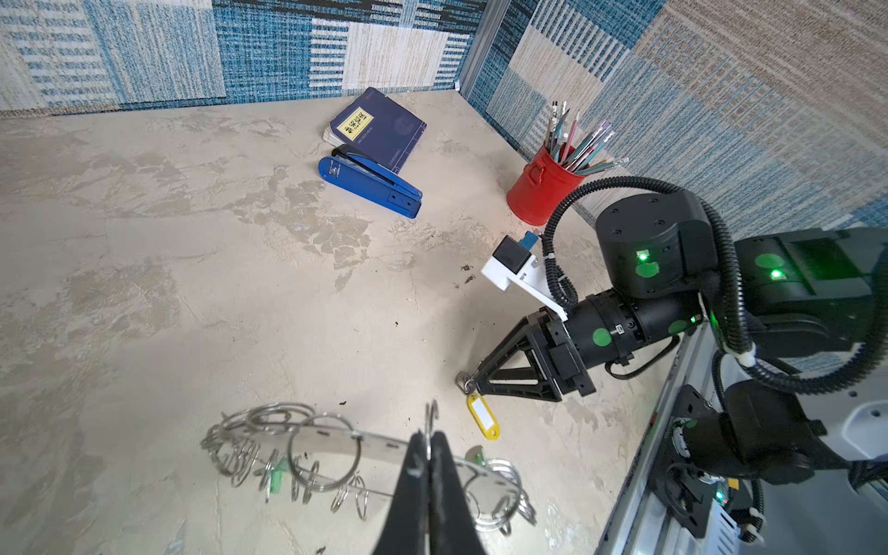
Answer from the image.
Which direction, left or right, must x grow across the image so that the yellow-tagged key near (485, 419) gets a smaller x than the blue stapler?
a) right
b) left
b) left

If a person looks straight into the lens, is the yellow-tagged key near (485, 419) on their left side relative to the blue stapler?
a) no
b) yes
b) yes

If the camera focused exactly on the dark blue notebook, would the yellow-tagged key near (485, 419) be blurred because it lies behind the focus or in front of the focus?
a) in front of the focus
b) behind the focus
a) in front of the focus

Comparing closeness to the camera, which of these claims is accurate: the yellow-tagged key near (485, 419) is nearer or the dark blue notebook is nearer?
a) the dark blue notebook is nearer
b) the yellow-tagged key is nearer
b) the yellow-tagged key is nearer

